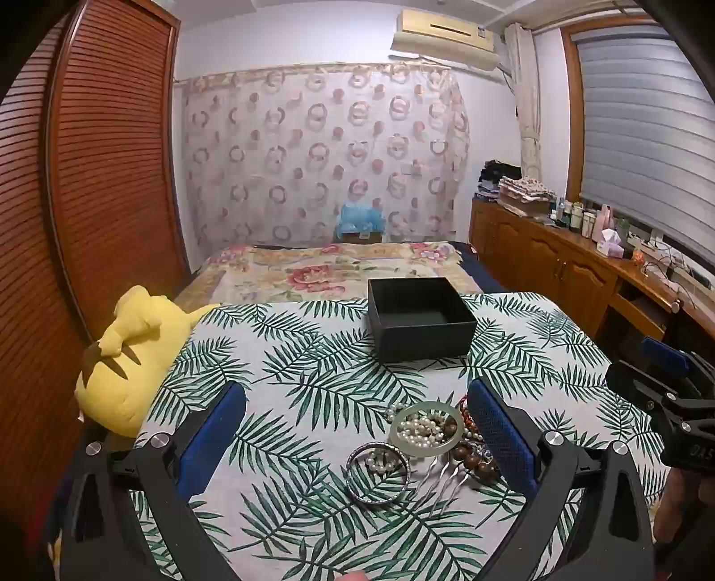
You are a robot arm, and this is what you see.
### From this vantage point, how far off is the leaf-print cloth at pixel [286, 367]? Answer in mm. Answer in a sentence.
The distance from the camera to the leaf-print cloth at pixel [286, 367] comes out to 343 mm.

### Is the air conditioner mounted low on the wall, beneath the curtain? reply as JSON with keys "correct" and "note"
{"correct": false, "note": "The air conditioner is mounted high on the wall, near the ceiling."}

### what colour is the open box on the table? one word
Black

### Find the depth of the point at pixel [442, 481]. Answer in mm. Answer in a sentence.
The point at pixel [442, 481] sits 208 mm from the camera.

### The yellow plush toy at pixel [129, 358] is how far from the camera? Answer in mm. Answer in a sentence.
In this image, the depth of the yellow plush toy at pixel [129, 358] is roughly 458 mm.

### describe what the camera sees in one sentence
A bedroom seen past gripper jaws, with an open box and a pile of bracelets and beads on a leaf-print cloth, a bed behind it, a plush toy on the left and wooden cabinets on both sides.

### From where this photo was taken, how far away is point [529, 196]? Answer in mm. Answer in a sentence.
Seen from the camera, point [529, 196] lies at a depth of 1435 mm.

